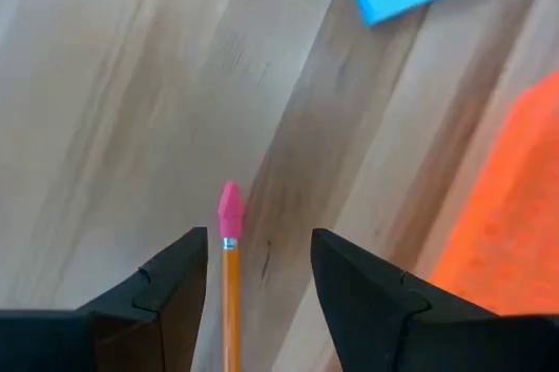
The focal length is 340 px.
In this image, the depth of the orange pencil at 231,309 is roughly 6 inches.
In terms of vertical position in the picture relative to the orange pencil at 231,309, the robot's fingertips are further up.
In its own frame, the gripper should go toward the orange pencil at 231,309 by 0 inches to the left and 2 inches down.
